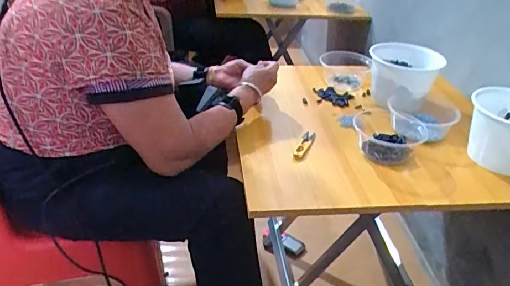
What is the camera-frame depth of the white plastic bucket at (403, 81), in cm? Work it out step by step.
Edges: (372, 63), (447, 63)
Real size across the line of sight ≈ 17.0 cm
Size in the image = 447 − 372 = 75 px
Focal length ≈ 440 px
Distance = focal length × real size / size in the image = 440 × 17.0 / 75 = 99.7 cm
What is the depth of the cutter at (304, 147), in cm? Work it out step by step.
Edges: (313, 132), (297, 160)
Real size across the line of sight ≈ 6.7 cm
Size in the image = √((313 − 297)² + (160 − 132)²) = 32 px
Distance = focal length × real size / size in the image = 440 × 6.7 / 32 = 92.1 cm
